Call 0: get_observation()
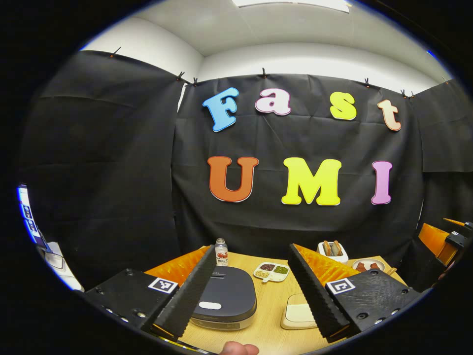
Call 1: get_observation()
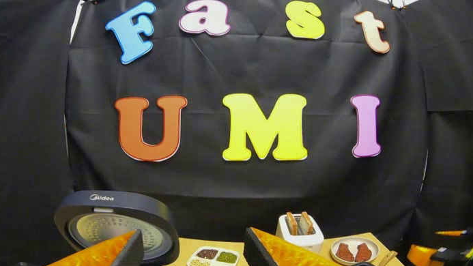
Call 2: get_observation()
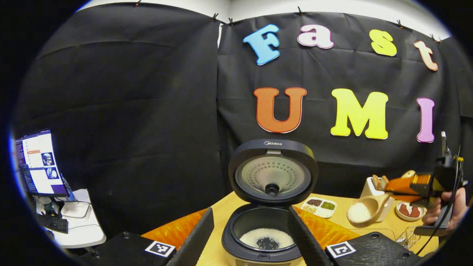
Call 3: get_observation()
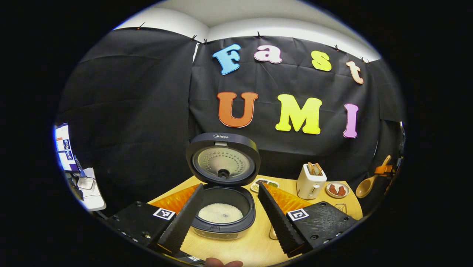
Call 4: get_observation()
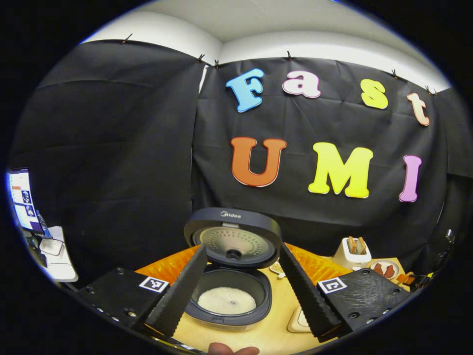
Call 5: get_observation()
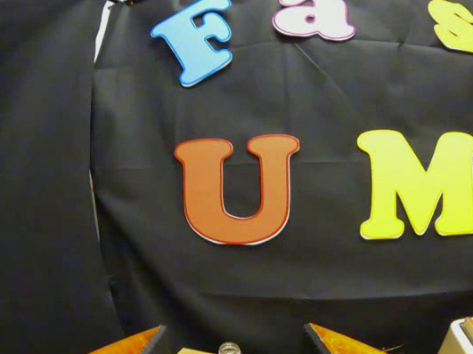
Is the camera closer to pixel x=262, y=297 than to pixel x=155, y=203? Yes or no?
Yes.

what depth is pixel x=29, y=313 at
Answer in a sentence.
It's roughly 19.7 inches from the lens.

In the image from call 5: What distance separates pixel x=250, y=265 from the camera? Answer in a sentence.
I'd estimate 25.6 inches.

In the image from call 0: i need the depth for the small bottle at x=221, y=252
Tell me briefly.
23.4 inches from the camera.

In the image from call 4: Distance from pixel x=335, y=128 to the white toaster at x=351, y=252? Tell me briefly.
26.2 inches

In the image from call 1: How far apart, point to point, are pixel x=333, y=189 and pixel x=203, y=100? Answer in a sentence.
That's roughly 26.7 inches.

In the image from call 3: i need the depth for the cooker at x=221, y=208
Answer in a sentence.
It's 15.3 inches away.

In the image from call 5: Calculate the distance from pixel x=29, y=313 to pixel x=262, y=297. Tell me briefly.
Roughly 24.2 inches in a straight line.

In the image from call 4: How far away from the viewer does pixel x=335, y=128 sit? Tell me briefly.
Approximately 25.7 inches.

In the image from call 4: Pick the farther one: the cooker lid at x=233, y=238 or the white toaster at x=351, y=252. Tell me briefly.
the white toaster

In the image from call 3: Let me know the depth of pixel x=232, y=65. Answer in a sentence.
It's roughly 31.9 inches from the lens.

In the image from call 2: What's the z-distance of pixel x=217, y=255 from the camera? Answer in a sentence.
The depth is 13.2 inches.

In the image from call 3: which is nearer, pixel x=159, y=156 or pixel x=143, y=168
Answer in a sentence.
Pixel x=143, y=168 is closer to the camera.

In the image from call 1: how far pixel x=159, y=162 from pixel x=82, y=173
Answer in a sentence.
They're about 16.2 inches apart.

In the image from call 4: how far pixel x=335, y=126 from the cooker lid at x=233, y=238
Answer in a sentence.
The distance is about 30.0 inches.

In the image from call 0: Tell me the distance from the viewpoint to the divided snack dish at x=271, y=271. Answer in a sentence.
The divided snack dish at x=271, y=271 sits about 23.0 inches away.

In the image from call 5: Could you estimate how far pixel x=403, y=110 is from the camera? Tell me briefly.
About 23.4 inches.

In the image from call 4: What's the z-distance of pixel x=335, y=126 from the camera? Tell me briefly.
Around 25.7 inches.

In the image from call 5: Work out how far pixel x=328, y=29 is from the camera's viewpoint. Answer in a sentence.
The camera is 25.3 inches from pixel x=328, y=29.

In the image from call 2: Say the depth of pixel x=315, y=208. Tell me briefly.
21.7 inches or so.

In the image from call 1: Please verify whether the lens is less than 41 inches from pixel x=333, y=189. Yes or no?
Yes.

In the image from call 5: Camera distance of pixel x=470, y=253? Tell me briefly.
About 19.8 inches.

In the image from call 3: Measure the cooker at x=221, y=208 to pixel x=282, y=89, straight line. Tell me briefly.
~34.5 inches

